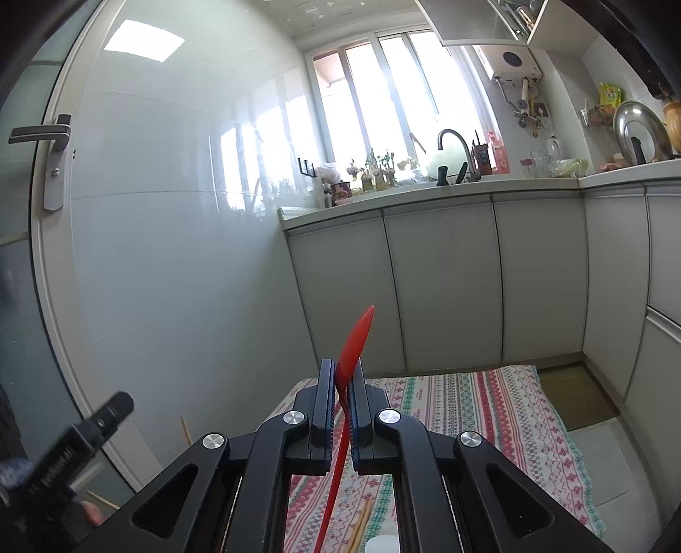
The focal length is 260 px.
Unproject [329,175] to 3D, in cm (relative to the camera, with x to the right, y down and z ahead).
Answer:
(-7.5, -73.7, 144.9)

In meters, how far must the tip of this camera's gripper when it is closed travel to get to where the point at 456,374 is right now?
0.517

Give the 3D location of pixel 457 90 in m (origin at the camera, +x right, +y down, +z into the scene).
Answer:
(0.747, -1.349, 1.168)

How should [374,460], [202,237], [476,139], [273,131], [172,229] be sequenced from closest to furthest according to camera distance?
[374,460]
[172,229]
[202,237]
[273,131]
[476,139]

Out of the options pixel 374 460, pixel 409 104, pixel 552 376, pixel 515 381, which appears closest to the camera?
pixel 374 460

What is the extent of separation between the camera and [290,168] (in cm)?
112.3

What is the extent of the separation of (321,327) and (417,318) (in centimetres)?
40.9

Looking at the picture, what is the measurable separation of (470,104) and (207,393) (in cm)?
198.3

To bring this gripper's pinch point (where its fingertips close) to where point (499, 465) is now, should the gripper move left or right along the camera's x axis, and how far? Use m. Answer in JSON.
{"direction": "right", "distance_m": 0.043}

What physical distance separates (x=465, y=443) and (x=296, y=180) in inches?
50.98

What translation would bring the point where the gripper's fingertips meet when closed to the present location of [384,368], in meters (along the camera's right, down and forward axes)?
(0.178, 0.261, 0.955)

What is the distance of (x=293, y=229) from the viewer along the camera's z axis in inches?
40.87

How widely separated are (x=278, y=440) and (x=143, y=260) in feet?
1.990

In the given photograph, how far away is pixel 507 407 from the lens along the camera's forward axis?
39.9 cm

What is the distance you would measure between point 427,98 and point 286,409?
1830 millimetres

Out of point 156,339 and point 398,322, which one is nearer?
point 156,339

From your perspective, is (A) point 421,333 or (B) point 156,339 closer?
(B) point 156,339

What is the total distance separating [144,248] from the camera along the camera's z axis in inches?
18.54

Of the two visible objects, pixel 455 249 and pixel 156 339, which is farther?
pixel 455 249

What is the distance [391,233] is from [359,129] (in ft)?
3.440

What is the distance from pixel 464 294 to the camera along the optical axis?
890mm

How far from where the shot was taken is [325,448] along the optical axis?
7.0 centimetres

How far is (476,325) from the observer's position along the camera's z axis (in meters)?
0.902

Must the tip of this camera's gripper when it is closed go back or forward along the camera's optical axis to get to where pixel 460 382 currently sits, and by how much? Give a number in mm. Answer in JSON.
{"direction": "forward", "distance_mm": 397}

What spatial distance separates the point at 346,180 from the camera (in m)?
1.486

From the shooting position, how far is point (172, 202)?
544 millimetres

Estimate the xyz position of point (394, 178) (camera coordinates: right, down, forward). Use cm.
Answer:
(31.1, -70.9, 141.4)
